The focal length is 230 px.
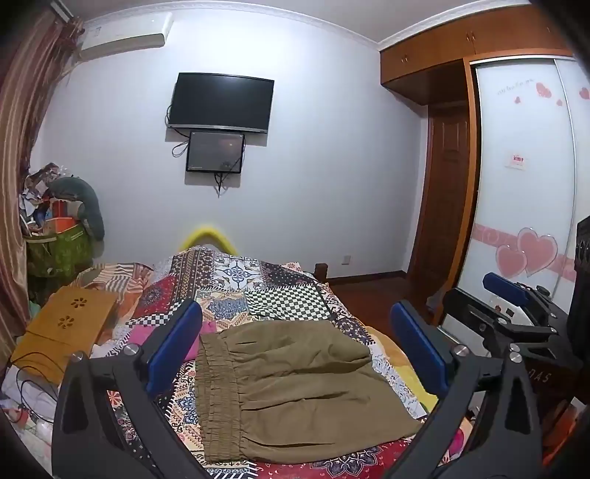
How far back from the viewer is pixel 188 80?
1206 millimetres

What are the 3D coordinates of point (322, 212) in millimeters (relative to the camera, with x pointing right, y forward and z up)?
(220, 1923, 208)

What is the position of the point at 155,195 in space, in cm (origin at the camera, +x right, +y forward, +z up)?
(-103.6, 141.3, 30.6)

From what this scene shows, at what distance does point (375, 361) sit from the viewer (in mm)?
486

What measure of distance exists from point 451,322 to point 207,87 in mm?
2381

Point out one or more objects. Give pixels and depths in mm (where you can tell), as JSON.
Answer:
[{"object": "wooden lap tray", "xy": [70, 321]}, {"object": "patchwork bedspread", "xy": [273, 291], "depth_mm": 819}, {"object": "wardrobe", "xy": [524, 184]}]

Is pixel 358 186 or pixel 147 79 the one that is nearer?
pixel 147 79

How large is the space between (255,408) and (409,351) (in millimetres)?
319

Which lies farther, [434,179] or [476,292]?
[434,179]

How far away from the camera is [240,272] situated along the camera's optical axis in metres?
0.903

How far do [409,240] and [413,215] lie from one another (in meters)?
0.296

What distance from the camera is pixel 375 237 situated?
2218 millimetres

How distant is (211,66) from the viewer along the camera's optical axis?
50.22 inches

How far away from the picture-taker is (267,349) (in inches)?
18.57

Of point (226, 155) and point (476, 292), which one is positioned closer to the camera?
point (476, 292)

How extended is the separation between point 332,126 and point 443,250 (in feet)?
5.218

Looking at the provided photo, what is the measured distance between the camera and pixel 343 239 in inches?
81.90

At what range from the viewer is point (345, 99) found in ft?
5.613
